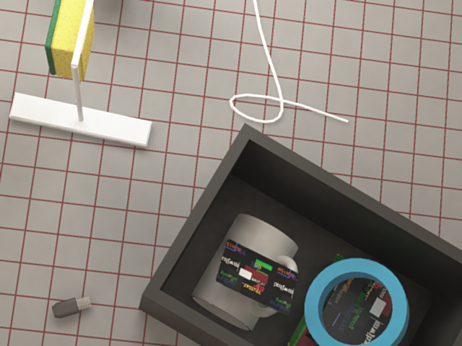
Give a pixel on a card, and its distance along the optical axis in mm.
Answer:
(257, 277), 1045 mm

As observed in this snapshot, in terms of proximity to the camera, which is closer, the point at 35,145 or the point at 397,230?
the point at 397,230

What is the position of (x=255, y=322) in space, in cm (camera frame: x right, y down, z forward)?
(2.7, 16.2, 109.9)

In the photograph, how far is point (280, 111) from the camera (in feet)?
3.948

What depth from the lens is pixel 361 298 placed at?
3.520 ft

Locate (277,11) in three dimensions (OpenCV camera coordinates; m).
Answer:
(0.057, -0.197, 1.233)

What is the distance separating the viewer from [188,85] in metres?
1.200

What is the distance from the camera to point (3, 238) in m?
1.138

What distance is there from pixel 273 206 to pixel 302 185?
0.385ft

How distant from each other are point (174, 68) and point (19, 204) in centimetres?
24.1

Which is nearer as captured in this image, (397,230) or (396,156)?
(397,230)

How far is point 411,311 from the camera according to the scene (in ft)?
3.835

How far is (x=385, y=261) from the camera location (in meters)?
1.162

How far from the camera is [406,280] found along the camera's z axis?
3.858ft

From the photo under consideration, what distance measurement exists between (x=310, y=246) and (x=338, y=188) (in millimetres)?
170

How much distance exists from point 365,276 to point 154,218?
25.8cm

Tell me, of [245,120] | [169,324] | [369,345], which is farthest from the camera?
[245,120]

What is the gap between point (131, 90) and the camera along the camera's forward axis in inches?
46.90
